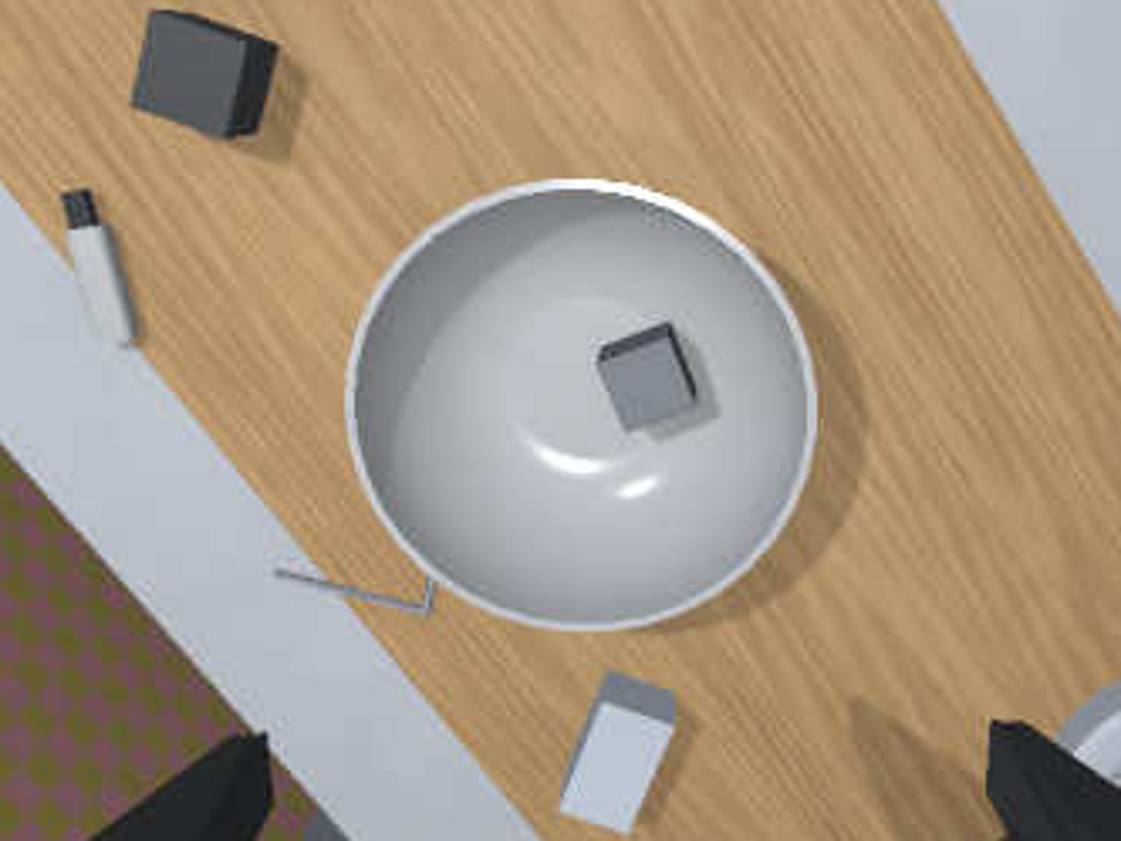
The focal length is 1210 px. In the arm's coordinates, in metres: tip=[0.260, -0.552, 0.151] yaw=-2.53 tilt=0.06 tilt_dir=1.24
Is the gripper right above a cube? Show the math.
Cube: pixel (646, 376)
Spot straight below the gripper: (663, 359)
Gap right in the picture ≈ -0.005 m
Gap up in the picture ≈ -0.006 m
Picture right, in the arm's axes = (cos(yaw), sin(yaw)) = (cos(-2.53), sin(-2.53)) = (-0.819, -0.574)
Picture up, in the arm's axes = (-sin(yaw), cos(yaw)) = (0.574, -0.819)
Move = gap right × picture right + gap up × picture up = -0.005 × (-0.819, -0.574) + (-0.006) × (0.574, -0.819) = (0.001, 0.008) m
Goal = tip + move = (0.260, -0.552) + (0.001, 0.008) = (0.261, -0.544) m
Distance to move = √(0.001² + 0.008²) = 0.008 m
Lined up (within 0.02 m)? 0.008 < 0.02, so yes
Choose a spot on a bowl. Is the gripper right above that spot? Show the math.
Bowl: pixel (535, 423)
Spot straight below the gripper: (663, 359)
Gap right in the picture ≈ -0.046 m
Gap up in the picture ≈ -0.030 m
Picture right, in the arm's axes = (cos(yaw), sin(yaw)) = (cos(-2.53), sin(-2.53)) = (-0.819, -0.574)
Picture up, in the arm's axes = (-sin(yaw), cos(yaw)) = (0.574, -0.819)
Move = gap right × picture right + gap up × picture up = -0.046 × (-0.819, -0.574) + (-0.030) × (0.574, -0.819) = (0.020, 0.051) m
Goal = tip + move = (0.260, -0.552) + (0.020, 0.051) = (0.280, -0.501) m
Distance to move = √(0.020² + 0.051²) = 0.055 m
Lined up (within 0.02 m)? 0.055 ≥ 0.02, so no
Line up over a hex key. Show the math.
Hex key: pixel (366, 596)
Spot straight below the gripper: (663, 359)
Gap right in the picture ≈ -0.110 m
Gap up in the picture ≈ -0.098 m
Picture right, in the arm's axes = (cos(yaw), sin(yaw)) = (cos(-2.53), sin(-2.53)) = (-0.819, -0.574)
Picture up, in the arm's axes = (-sin(yaw), cos(yaw)) = (0.574, -0.819)
Move = gap right × picture right + gap up × picture up = -0.110 × (-0.819, -0.574) + (-0.098) × (0.574, -0.819) = (0.034, 0.143) m
Goal = tip + move = (0.260, -0.552) + (0.034, 0.143) = (0.294, -0.409) m
Distance to move = √(0.034² + 0.143²) = 0.147 m
Lined up already (within 0.02 m)? 0.147 ≥ 0.02, so no
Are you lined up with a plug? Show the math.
Plug: pixel (99, 271)
Spot straight below the gripper: (663, 359)
Gap right in the picture ≈ -0.189 m
Gap up in the picture ≈ 0.024 m
Picture right, in the arm's axes = (cos(yaw), sin(yaw)) = (cos(-2.53), sin(-2.53)) = (-0.819, -0.574)
Picture up, in the arm's axes = (-sin(yaw), cos(yaw)) = (0.574, -0.819)
Move = gap right × picture right + gap up × picture up = -0.189 × (-0.819, -0.574) + 0.024 × (0.574, -0.819) = (0.169, 0.089) m
Goal = tip + move = (0.260, -0.552) + (0.169, 0.089) = (0.429, -0.463) m
Distance to move = √(0.169² + 0.089²) = 0.191 m
Lined up (within 0.02 m)? 0.191 ≥ 0.02, so no
